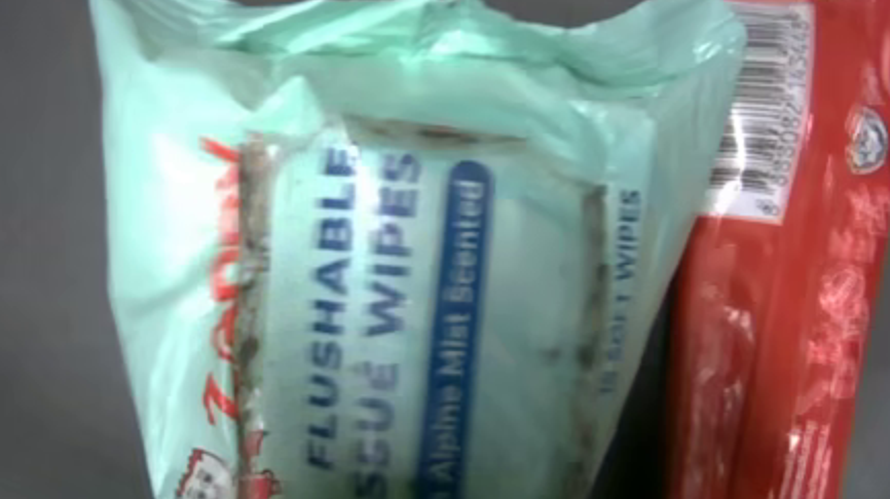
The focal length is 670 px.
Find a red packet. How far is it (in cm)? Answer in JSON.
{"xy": [835, 7], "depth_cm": 9.2}
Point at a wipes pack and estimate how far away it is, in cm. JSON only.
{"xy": [368, 477], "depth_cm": 7.2}
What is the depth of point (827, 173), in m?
0.092
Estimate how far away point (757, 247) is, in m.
0.094
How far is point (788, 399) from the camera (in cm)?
9.5
